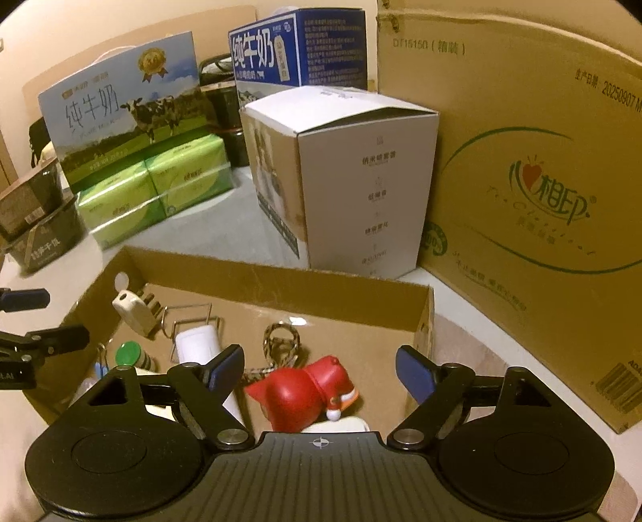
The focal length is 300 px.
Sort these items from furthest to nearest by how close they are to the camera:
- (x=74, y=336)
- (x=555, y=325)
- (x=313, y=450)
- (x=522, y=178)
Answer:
1. (x=555, y=325)
2. (x=522, y=178)
3. (x=74, y=336)
4. (x=313, y=450)

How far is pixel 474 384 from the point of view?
0.082 meters

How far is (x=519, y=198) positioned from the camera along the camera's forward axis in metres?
0.189

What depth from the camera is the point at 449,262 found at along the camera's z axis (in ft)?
0.965

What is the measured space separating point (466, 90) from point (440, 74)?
0.029 meters

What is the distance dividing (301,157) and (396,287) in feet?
0.405

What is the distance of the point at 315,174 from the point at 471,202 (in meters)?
0.142

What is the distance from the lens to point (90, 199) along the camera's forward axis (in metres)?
0.346

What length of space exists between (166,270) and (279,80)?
0.256 metres

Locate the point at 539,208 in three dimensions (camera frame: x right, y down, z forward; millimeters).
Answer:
(164, -52, 177)

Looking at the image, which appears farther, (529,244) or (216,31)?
(216,31)

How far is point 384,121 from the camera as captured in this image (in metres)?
0.191

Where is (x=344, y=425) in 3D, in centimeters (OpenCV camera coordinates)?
(1.6, 10.0, 18.7)

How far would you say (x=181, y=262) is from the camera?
28.6cm

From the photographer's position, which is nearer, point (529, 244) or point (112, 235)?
point (529, 244)

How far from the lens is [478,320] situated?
0.903ft

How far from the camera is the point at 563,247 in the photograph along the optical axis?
171 mm

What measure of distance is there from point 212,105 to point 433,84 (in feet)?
1.333

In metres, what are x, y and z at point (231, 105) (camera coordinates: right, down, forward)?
(-0.164, -0.317, 0.472)

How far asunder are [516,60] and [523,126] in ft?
0.165

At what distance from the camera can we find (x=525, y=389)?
0.071m

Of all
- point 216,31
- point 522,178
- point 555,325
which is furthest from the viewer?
point 216,31
